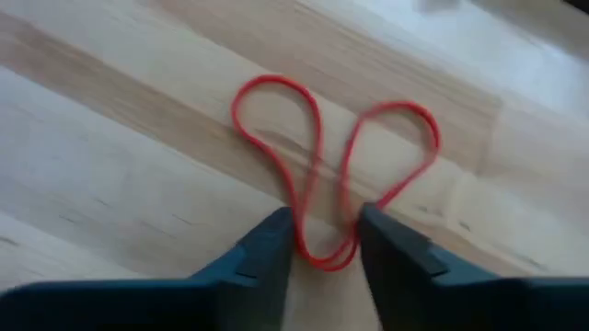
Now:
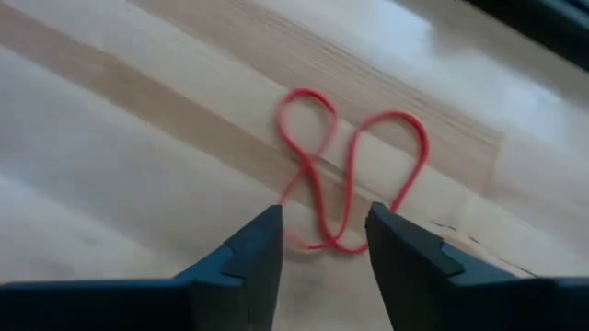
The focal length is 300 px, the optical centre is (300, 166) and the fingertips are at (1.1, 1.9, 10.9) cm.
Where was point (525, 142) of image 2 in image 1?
[526, 109]
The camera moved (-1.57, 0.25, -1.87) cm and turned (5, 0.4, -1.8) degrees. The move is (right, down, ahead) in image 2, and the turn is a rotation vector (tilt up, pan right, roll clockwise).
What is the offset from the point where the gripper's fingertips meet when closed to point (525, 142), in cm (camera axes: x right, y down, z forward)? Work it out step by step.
In image 1: (526, 109)
Lens distortion: small
With the camera's turn undone = (526, 109) rotated by (-5, -0.4, 1.8) degrees = (521, 143)
Shift in x = 521 - 525 = -4 px, too small to triangulate
Depth: about 15.5 cm
Right of the camera = (x - centre x) * depth / focal length = (525 - 300) * 15.5 / 300 = 11.6 cm
Down from the camera = (y - centre y) * depth / focal length = (142 - 166) * 15.5 / 300 = -1.2 cm
From the fingertips = (right, down, depth) - fingertips = (11.6, -1.2, 15.5) - (1.1, 1.9, 10.9) = (10.5, -3.1, 4.6) cm
Between the fingers? no
